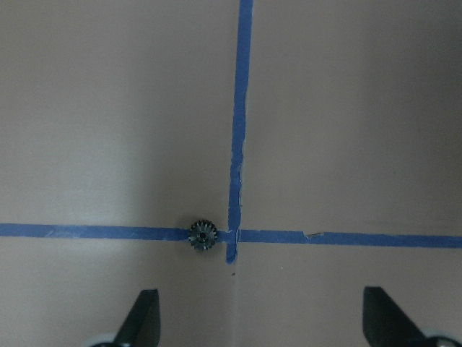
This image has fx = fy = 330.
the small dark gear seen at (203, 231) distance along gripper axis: 9.2 centimetres
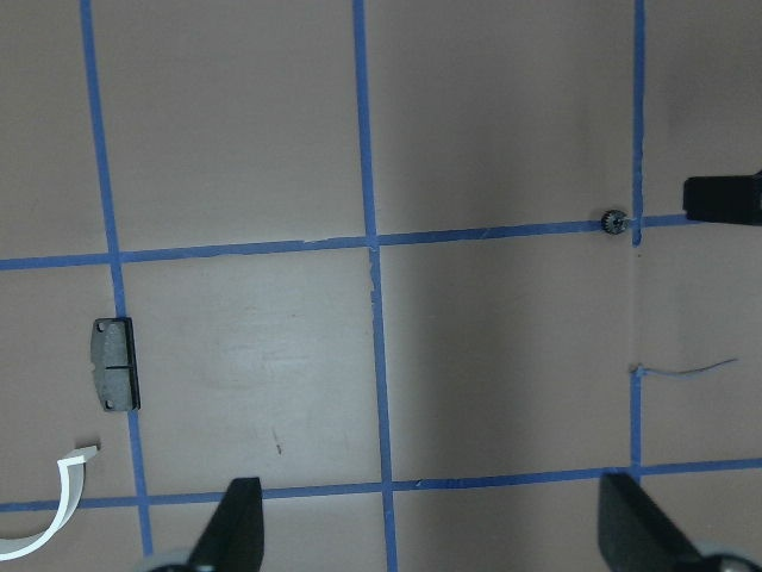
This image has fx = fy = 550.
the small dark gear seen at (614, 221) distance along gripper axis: 30.2 centimetres
